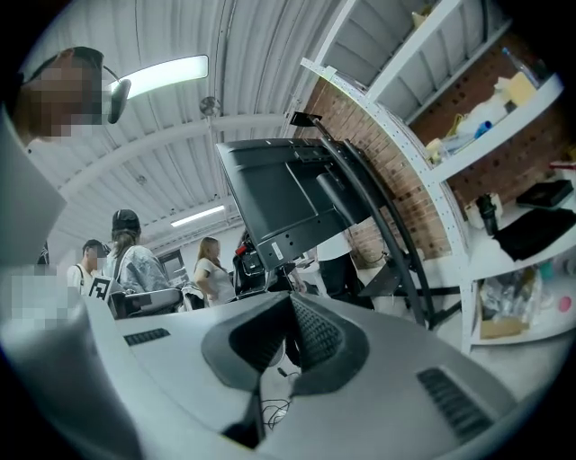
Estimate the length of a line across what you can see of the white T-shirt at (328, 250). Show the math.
True size ≈ 30.5 cm
Opposite edges: (317, 256), (347, 241)
Size in pixels = √((347 − 317)² + (256 − 241)²) = 34 px
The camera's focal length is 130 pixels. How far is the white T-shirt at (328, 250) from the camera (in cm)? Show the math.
Distance from the camera = focal length × true size ÷ size in pixels = 130 × 30.5 ÷ 34 = 116.6 cm
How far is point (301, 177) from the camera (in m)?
0.66
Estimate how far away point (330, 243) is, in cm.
117.1
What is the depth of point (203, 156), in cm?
184.4
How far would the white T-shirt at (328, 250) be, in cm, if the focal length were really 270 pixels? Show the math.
Distance from the camera = focal length × true size ÷ size in pixels = 270 × 30.5 ÷ 34 = 242.2 cm
